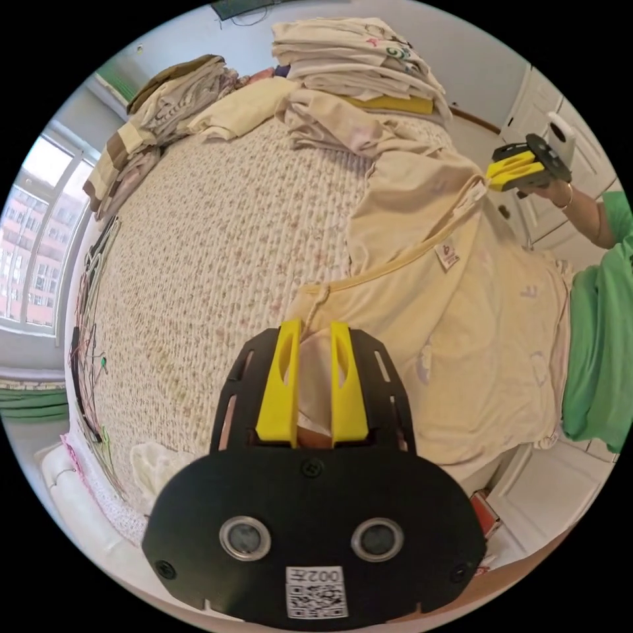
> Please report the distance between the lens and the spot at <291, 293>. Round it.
8 inches.
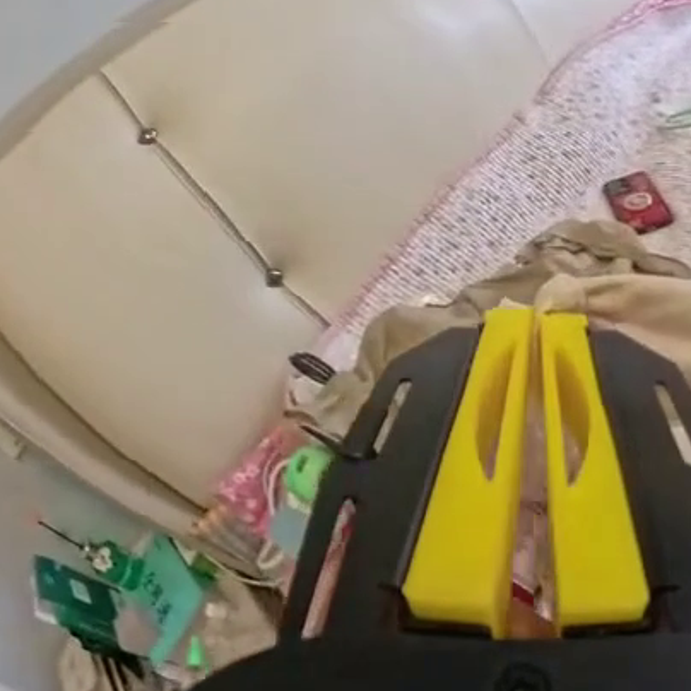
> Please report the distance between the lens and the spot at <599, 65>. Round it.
30 inches.
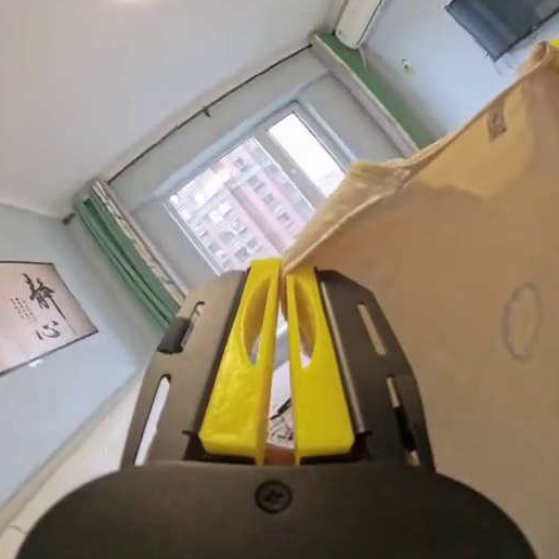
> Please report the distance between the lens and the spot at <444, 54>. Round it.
74 inches.
